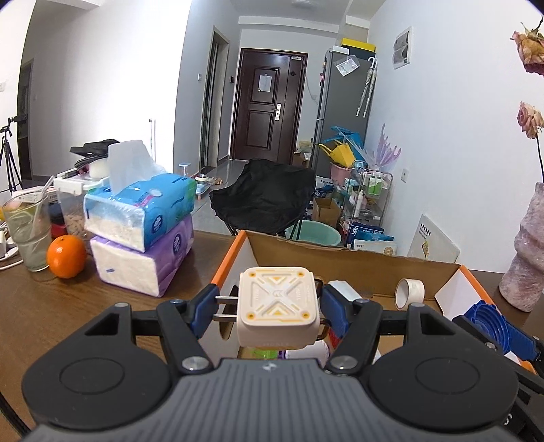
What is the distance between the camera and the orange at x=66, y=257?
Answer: Somewhere near 10.3 inches.
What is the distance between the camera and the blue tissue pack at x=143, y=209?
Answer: Somewhere near 9.7 inches.
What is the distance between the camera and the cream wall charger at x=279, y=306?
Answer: Somewhere near 4.8 inches.
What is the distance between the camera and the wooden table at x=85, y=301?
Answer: Somewhere near 9.8 inches.
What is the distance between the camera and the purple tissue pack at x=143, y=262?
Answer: Somewhere near 10.5 inches.
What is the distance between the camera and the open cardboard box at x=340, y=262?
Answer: Somewhere near 12.8 inches.
